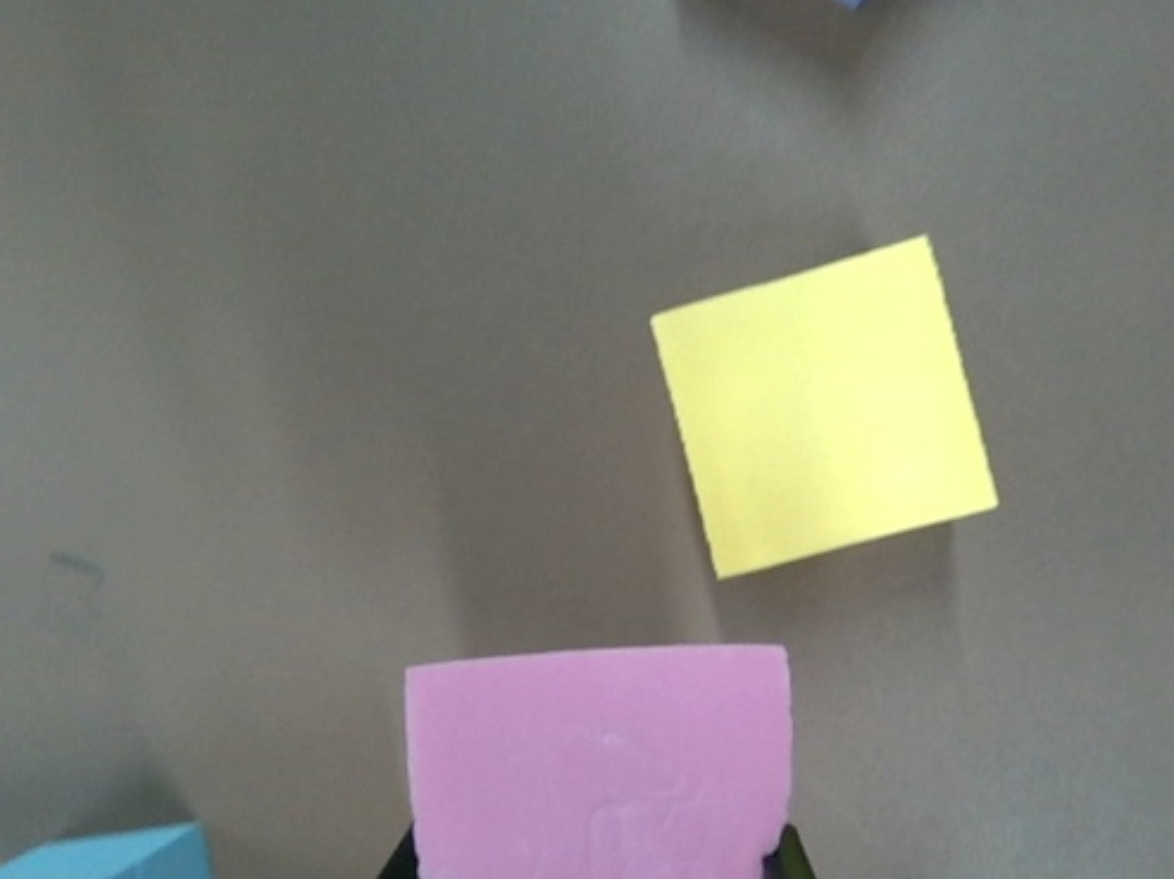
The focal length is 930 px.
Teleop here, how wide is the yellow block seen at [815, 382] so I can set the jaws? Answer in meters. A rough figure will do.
0.06 m.

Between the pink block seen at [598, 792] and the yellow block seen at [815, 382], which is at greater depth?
The yellow block.

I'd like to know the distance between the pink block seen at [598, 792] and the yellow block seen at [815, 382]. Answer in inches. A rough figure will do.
4 in.

